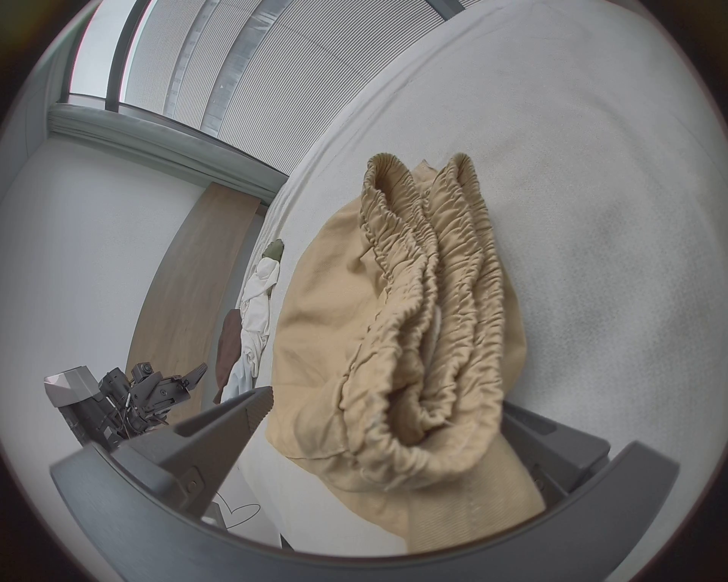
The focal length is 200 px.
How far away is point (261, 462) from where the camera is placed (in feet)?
0.86

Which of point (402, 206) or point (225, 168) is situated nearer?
point (402, 206)

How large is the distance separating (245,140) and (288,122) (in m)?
0.31

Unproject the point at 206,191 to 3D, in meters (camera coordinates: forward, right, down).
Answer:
(0.993, -1.031, -0.658)

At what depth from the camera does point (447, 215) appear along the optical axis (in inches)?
3.38

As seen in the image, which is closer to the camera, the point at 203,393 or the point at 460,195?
the point at 460,195

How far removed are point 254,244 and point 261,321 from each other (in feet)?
3.16

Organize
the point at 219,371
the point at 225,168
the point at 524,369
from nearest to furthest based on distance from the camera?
the point at 524,369 → the point at 219,371 → the point at 225,168

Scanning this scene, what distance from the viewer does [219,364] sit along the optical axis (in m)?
0.53

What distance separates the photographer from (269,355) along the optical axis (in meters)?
0.36

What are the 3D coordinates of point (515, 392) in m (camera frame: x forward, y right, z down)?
(0.072, 0.072, 0.047)

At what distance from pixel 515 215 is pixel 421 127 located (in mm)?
181

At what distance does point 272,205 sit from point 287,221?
0.71 m

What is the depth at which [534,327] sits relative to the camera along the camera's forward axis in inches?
2.91

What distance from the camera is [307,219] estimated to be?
0.40 meters

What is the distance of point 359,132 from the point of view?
34.3cm

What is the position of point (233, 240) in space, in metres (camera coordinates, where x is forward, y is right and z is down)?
(1.038, -0.779, -0.313)

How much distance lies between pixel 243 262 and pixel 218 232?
0.24 m

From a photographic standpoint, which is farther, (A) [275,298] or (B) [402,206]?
(A) [275,298]

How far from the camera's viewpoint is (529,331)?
75 millimetres

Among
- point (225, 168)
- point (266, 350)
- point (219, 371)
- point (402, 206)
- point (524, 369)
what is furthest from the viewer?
point (225, 168)

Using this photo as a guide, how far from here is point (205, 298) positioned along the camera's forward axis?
0.85 meters

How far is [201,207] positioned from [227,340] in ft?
3.24
